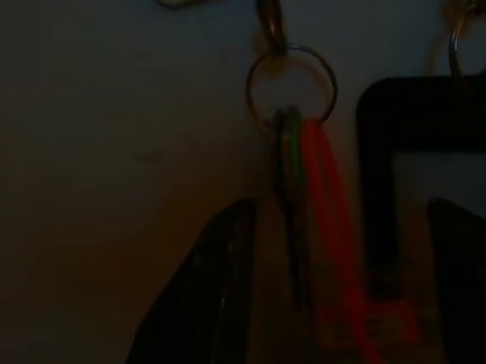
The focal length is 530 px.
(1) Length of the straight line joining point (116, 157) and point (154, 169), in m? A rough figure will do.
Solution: 0.01 m
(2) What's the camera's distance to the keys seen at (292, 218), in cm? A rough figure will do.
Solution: 13 cm
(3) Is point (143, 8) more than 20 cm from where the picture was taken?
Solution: No
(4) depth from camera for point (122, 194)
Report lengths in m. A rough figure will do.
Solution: 0.15 m
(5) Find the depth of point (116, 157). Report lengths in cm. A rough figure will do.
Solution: 15 cm
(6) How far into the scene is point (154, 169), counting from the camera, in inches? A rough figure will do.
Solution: 6 in
